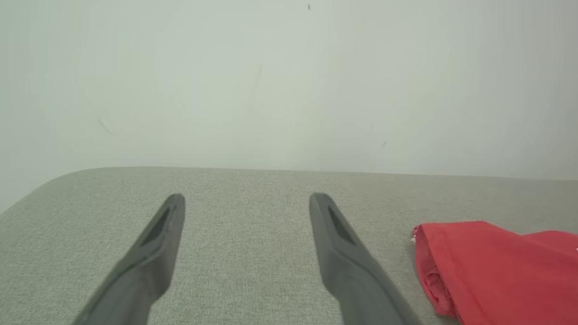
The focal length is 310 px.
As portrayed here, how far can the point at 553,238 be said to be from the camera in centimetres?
30.8

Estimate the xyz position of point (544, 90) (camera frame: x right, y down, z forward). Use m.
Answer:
(0.507, -0.142, 0.686)

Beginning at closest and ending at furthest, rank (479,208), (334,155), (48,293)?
(48,293), (479,208), (334,155)

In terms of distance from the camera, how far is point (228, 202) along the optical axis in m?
0.38

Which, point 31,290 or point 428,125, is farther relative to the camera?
point 428,125

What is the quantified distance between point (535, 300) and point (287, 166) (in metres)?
0.50

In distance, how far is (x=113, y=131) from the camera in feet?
2.04

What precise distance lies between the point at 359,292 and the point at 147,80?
633 mm

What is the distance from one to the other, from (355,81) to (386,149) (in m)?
0.16

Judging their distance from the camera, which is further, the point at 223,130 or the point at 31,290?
the point at 223,130

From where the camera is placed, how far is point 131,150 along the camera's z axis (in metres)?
0.64

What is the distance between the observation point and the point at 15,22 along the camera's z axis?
53.2cm

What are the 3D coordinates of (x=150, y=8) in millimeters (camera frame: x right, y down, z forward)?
(-250, -282, 558)

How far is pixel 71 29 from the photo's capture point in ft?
1.80

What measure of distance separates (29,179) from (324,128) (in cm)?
68.0

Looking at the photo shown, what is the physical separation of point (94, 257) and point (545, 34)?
0.83m

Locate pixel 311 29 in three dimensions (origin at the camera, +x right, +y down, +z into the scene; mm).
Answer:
(40, -243, 604)

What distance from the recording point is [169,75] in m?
0.60

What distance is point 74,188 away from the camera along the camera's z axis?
41.2 cm

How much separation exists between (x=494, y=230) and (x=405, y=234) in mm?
78

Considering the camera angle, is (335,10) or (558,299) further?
(335,10)

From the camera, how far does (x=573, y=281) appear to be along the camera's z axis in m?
0.26

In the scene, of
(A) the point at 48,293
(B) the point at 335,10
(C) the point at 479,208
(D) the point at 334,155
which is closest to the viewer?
(A) the point at 48,293
